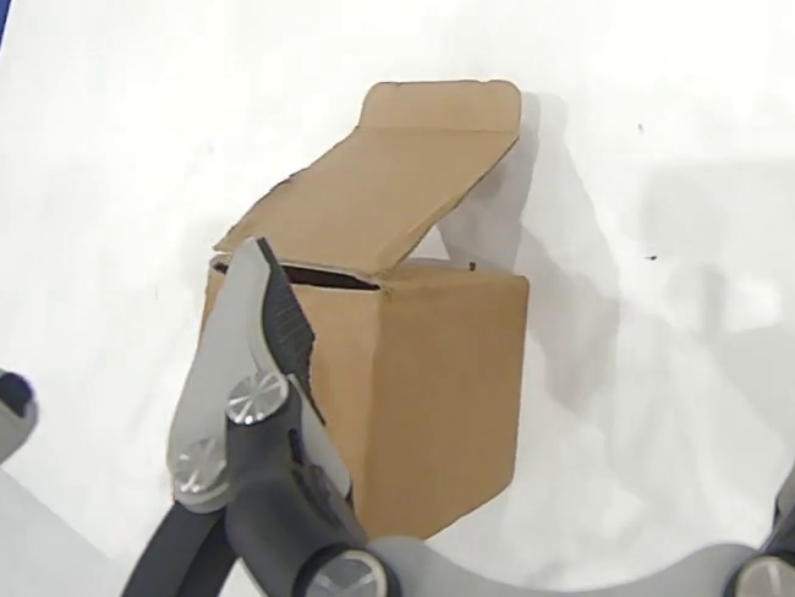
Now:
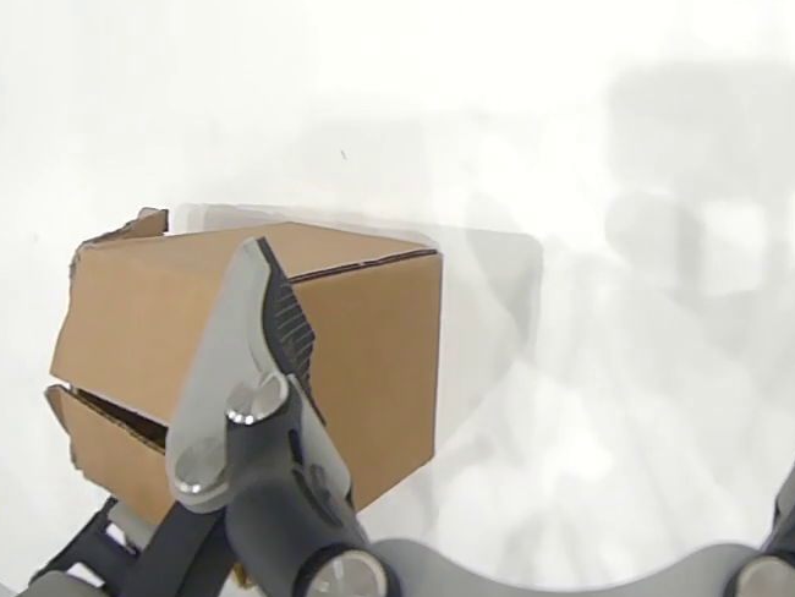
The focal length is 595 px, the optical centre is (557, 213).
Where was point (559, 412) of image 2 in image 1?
out of view
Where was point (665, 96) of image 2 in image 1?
out of view
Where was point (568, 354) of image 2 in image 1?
out of view
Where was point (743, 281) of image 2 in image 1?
out of view
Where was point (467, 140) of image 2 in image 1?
out of view
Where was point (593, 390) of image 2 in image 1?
out of view
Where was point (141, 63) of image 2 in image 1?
out of view
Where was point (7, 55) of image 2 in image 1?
out of view
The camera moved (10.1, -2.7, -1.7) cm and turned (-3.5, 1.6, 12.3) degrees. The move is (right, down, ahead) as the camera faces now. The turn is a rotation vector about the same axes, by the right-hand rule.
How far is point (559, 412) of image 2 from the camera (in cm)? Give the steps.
In image 1: out of view, so can't triangulate
Depth by eye ≈ 19.7 cm
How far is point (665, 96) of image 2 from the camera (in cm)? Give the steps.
In image 1: out of view, so can't triangulate
Depth by eye ≈ 18.0 cm
